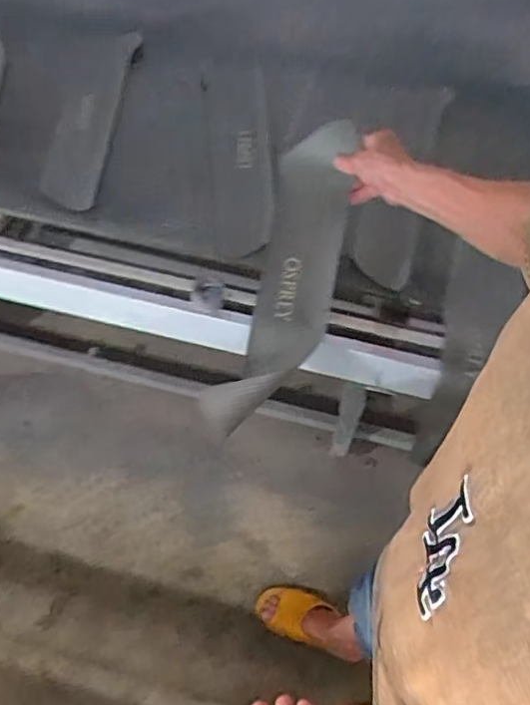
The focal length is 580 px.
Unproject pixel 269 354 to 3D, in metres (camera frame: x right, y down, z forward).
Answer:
(0.006, 0.002, 0.635)

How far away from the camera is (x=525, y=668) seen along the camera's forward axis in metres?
0.23

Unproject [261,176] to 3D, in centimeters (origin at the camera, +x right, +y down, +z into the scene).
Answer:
(-0.6, -25.6, 84.1)

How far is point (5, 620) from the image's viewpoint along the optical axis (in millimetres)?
1157

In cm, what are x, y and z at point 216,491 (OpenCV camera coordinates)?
(-10.9, 31.0, 129.0)

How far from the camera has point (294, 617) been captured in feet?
3.65

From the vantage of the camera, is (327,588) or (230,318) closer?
(230,318)

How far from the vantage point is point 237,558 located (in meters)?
1.23

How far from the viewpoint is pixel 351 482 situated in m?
1.33

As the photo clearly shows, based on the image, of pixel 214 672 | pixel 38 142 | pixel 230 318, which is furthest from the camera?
pixel 214 672

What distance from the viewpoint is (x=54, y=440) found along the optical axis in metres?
1.37

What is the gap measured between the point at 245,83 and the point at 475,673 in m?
1.28

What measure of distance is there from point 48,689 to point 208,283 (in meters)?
0.89

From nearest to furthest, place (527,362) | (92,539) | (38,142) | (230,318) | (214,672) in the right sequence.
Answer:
1. (527,362)
2. (230,318)
3. (38,142)
4. (214,672)
5. (92,539)

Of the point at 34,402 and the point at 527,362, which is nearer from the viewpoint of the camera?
the point at 527,362

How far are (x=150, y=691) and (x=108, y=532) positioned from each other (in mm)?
323

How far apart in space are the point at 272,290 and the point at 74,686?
89.6 centimetres

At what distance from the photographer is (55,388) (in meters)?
1.37

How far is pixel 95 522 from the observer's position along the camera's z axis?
1269mm

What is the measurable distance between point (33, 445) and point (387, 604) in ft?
3.72

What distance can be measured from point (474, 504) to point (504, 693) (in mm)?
90

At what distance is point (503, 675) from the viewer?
0.785 feet

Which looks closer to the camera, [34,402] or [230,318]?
[230,318]
